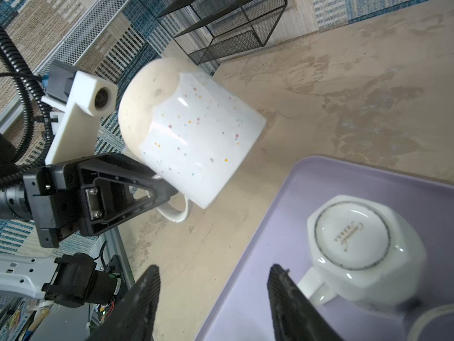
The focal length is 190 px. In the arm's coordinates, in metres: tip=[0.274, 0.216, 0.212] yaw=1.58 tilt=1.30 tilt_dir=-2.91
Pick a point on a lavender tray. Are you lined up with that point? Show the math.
Lavender tray: pixel (322, 176)
Going straight down, the gripper lands at: (325, 321)
Offset right in the picture ≈ 0.059 m
Offset up in the picture ≈ 0.157 m
Picture right, in the arm's axes = (cos(yaw), sin(yaw)) = (cos(1.58), sin(1.58)) = (-0.009, 1.000)
Picture up, in the arm's axes = (-sin(yaw), cos(yaw)) = (-1.000, -0.009)
Move = offset right · picture right + offset up · picture up = 0.059 · (-0.009, 1.000) + 0.157 · (-1.000, -0.009) = (-0.158, 0.058) m
Target = tip + move = (0.274, 0.216) + (-0.158, 0.058) = (0.116, 0.274) m
Length of the move = √((-0.158)² + 0.058²) = 0.168 m
Lined up (within 0.02 m)? 0.168 ≥ 0.02, so no
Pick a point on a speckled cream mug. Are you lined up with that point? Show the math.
Speckled cream mug: pixel (191, 130)
Going straight down, the gripper lands at: (325, 321)
Offset right in the picture ≈ 0.005 m (measured in the arm's xy plane; from this camera angle, the point appears left of the landing spot)
Offset up in the picture ≈ 0.079 m
Picture right, in the arm's axes = (cos(yaw), sin(yaw)) = (cos(1.58), sin(1.58)) = (-0.009, 1.000)
Picture up, in the arm's axes = (-sin(yaw), cos(yaw)) = (-1.000, -0.009)
Move = offset right · picture right + offset up · picture up = 0.005 · (-0.009, 1.000) + 0.079 · (-1.000, -0.009) = (-0.079, 0.004) m
Target = tip + move = (0.274, 0.216) + (-0.079, 0.004) = (0.195, 0.220) m
Length of the move = √((-0.079)² + 0.004²) = 0.079 m
Lined up (within 0.02 m)? 0.079 ≥ 0.02, so no
